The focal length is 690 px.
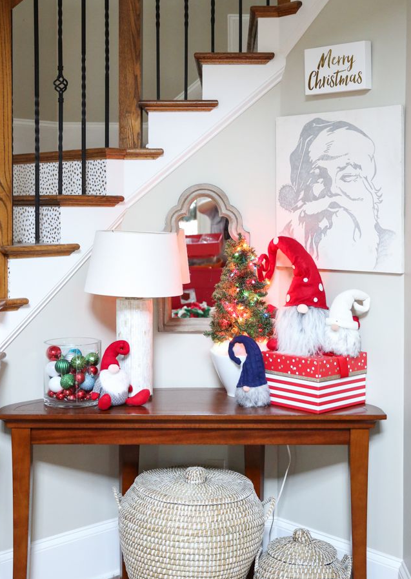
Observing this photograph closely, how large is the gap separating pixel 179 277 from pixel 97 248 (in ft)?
1.01

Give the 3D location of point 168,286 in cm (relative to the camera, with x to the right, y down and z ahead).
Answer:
(-13, -1, 239)

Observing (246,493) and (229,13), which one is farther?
(229,13)

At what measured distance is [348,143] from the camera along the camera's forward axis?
2.53 m

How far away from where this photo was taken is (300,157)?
2663 mm

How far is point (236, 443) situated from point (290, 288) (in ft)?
1.99

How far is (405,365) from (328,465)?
0.56 m

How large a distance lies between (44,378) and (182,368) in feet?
1.97

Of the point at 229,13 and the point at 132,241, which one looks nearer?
the point at 132,241

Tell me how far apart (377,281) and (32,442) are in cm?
135

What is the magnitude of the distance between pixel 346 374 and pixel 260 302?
16.3 inches

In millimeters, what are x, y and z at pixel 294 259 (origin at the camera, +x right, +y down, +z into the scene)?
(326, -109, 2526)

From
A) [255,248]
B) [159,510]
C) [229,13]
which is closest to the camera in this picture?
[159,510]

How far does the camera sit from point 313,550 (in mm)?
2362

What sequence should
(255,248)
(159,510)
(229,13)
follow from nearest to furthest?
(159,510) < (255,248) < (229,13)

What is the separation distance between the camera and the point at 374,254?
8.13 feet

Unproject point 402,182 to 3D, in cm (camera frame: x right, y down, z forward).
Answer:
(68, -37, 241)

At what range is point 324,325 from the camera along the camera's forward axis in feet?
8.05

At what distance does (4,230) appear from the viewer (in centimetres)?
243

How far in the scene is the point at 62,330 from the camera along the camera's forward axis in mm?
2604

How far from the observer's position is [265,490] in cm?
287

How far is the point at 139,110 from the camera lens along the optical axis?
2.73 meters

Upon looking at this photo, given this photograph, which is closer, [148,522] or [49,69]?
[148,522]
